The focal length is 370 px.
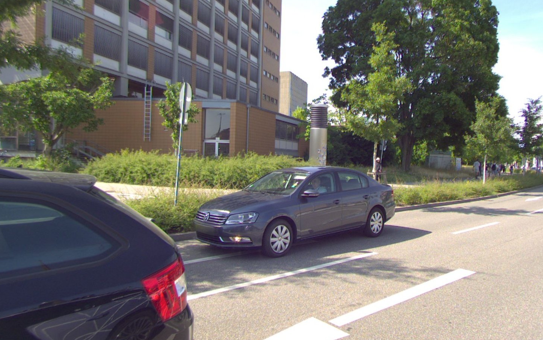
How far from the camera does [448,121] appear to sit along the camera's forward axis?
3424cm

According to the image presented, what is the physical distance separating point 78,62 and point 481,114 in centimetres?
2120

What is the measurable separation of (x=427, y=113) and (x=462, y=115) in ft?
10.3

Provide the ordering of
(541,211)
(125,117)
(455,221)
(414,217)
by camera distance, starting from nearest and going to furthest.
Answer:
(455,221) → (414,217) → (541,211) → (125,117)

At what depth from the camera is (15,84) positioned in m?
23.2

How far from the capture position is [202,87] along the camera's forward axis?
140ft

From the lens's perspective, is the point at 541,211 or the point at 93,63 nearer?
the point at 93,63

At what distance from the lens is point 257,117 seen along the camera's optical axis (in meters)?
27.7

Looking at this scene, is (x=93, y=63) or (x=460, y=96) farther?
(x=460, y=96)

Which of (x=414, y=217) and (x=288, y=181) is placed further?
(x=414, y=217)

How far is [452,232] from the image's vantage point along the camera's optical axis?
8329 millimetres

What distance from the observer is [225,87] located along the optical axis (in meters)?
47.5

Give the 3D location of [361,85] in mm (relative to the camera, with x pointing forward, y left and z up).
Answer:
(12861, -3159, 2829)

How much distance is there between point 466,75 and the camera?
3451 cm

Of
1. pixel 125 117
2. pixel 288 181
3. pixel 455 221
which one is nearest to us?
pixel 288 181

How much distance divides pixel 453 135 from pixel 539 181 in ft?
30.1

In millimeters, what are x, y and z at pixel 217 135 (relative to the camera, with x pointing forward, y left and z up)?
(28077, 3967, 2461)

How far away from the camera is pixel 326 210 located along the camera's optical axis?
673 centimetres

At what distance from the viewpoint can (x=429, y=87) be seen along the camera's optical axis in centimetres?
3048

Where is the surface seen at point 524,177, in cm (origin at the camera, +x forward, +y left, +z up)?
(2556, -1787, -50)

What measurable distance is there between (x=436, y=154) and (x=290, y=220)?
45320 mm

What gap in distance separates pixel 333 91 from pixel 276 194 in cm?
4134

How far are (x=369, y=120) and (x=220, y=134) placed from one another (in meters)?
16.6
